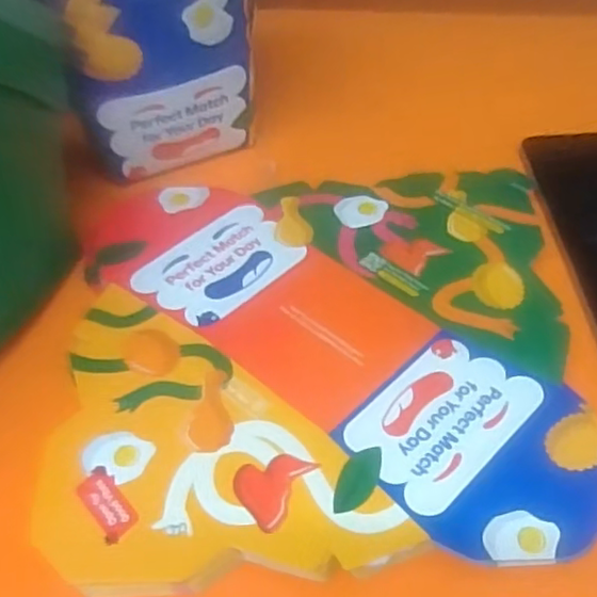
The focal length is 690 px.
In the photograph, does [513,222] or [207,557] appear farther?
[513,222]

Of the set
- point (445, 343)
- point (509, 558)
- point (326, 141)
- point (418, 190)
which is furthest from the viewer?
point (326, 141)

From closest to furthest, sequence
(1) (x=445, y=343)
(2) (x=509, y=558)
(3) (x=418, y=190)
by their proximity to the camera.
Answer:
(2) (x=509, y=558)
(1) (x=445, y=343)
(3) (x=418, y=190)

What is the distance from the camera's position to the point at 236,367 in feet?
1.11

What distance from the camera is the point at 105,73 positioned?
1.300ft

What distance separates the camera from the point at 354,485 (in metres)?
0.29

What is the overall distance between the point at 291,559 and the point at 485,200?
0.24 metres

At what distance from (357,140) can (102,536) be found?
30.2cm

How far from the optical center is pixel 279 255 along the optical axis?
0.39m

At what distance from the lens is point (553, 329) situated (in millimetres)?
343

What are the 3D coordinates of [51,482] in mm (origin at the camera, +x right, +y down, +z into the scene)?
(-106, 81, 297)

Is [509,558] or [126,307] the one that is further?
[126,307]

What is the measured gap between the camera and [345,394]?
323 mm

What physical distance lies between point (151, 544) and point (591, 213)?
32.9 cm

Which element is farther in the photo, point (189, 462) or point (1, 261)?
point (1, 261)

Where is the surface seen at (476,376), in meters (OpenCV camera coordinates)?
(0.086, 0.039, 0.327)

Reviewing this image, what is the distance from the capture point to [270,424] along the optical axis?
0.32 meters

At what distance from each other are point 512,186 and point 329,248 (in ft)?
0.40

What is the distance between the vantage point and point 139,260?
0.39 meters

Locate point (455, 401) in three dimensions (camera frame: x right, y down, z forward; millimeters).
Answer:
(74, 50, 319)

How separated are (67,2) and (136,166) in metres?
0.11

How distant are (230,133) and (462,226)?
161mm

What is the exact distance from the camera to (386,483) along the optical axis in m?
0.29
